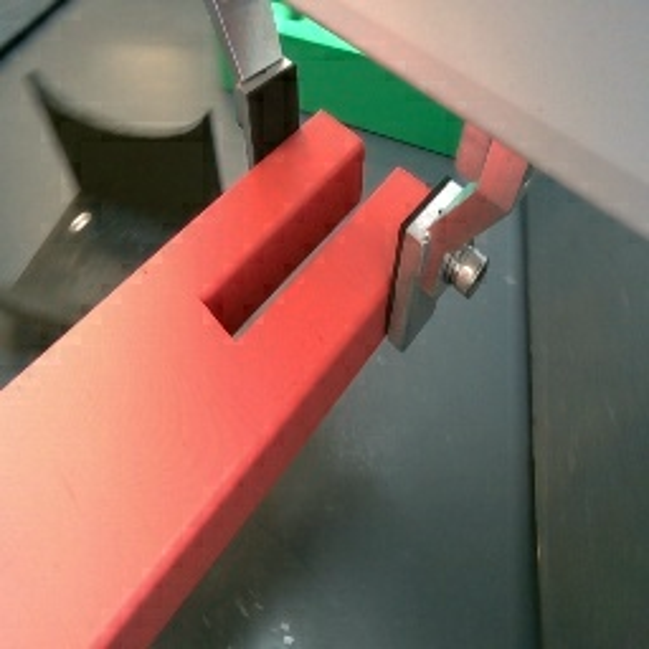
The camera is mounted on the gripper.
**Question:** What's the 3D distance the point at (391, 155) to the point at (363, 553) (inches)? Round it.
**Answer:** 9 in

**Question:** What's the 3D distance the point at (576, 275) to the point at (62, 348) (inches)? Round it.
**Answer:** 10 in

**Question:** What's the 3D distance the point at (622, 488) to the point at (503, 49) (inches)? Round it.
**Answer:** 7 in

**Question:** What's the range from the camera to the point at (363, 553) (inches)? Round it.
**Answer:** 8 in

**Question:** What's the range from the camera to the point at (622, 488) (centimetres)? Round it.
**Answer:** 17 cm

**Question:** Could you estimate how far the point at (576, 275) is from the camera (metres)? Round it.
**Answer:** 0.24 m

